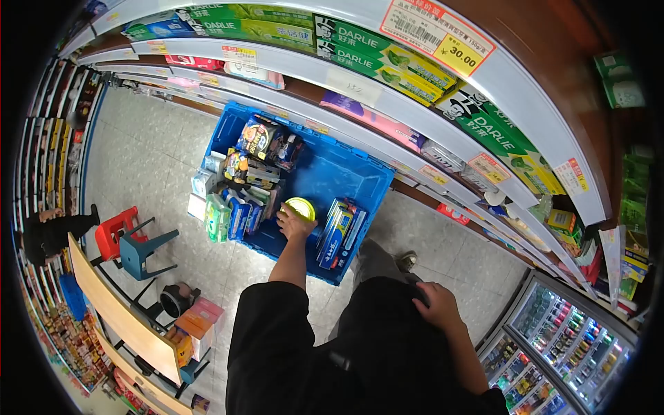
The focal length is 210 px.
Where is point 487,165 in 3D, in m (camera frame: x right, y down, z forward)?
(0.214, -0.066, 0.248)

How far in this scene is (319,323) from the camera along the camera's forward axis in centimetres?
159.6

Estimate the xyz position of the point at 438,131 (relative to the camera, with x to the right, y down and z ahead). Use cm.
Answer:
(13.0, -10.5, 24.5)

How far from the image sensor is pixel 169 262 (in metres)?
1.455

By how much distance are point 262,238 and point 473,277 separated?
5.893ft

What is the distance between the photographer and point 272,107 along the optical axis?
0.551m

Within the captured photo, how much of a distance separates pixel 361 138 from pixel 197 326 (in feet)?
5.833

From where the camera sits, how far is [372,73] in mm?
203

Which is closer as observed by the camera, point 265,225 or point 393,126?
point 393,126

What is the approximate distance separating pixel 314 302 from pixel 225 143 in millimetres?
1381

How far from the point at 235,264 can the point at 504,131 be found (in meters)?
1.751

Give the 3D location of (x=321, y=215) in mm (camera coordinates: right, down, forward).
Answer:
(-77, 16, 913)

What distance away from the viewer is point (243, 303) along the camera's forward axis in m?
0.364

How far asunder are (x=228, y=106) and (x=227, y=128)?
0.292ft

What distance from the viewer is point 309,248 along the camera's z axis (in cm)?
82.8

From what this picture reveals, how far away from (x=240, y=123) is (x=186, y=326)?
5.178 ft

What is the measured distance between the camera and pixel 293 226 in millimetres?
701

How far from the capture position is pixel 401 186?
121.8cm

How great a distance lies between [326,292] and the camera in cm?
155.1
